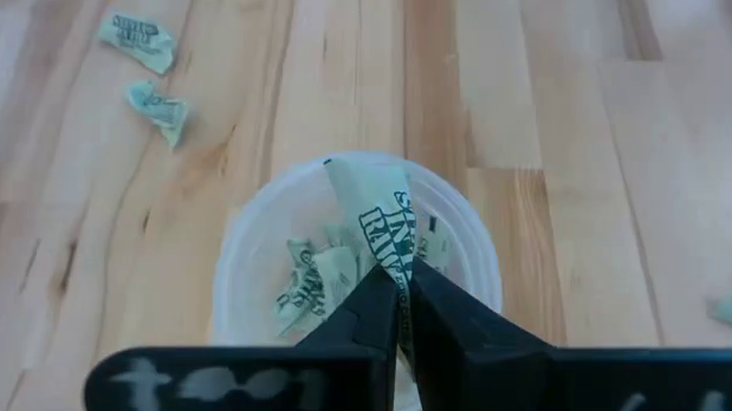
Query: Which is more close to camera, the point at column 375, row 334 or the point at column 678, row 113?
Result: I'd say the point at column 375, row 334.
Query: How do the point at column 269, row 336 and the point at column 127, row 210 compare, which is closer to the camera?
Result: The point at column 269, row 336 is nearer.
Query: As seen in the photo, which lies farther from the camera: the point at column 360, row 51 or the point at column 691, row 260?
Result: The point at column 360, row 51 lies farther out.
